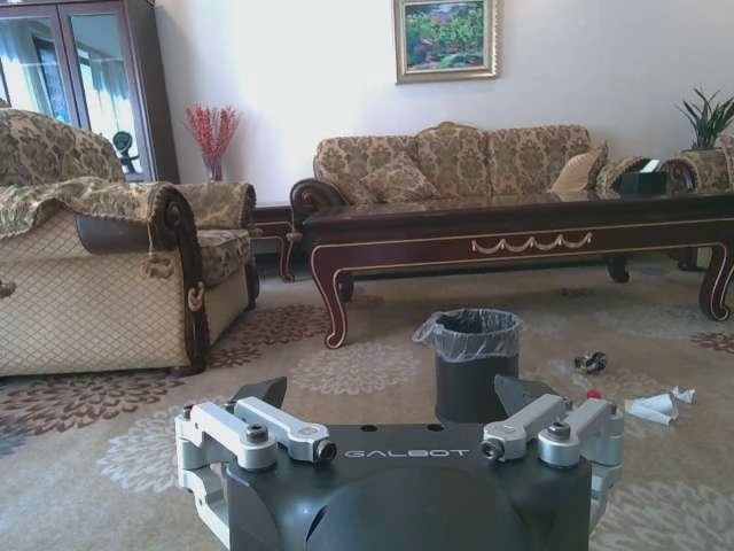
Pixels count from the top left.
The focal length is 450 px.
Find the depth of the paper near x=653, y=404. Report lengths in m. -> 1.132
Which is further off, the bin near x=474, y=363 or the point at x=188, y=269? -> point at x=188, y=269
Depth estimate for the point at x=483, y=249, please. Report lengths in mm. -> 1703
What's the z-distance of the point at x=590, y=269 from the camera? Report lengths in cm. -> 281.4
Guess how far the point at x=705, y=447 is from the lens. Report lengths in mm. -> 1012
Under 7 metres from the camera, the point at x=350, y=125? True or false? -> True
